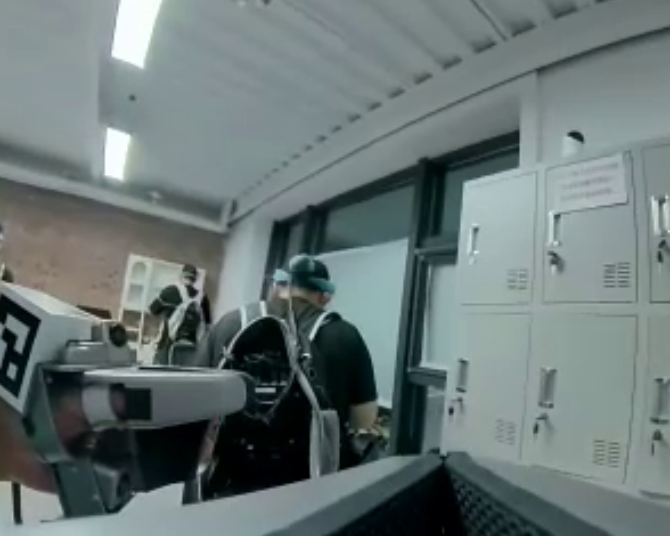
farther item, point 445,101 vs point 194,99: point 194,99
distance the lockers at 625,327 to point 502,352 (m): 0.36
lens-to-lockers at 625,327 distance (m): 0.61
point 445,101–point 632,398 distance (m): 1.89
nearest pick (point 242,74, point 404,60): point 404,60
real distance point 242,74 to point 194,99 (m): 0.59
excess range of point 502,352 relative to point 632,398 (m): 0.33
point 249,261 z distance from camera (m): 4.34
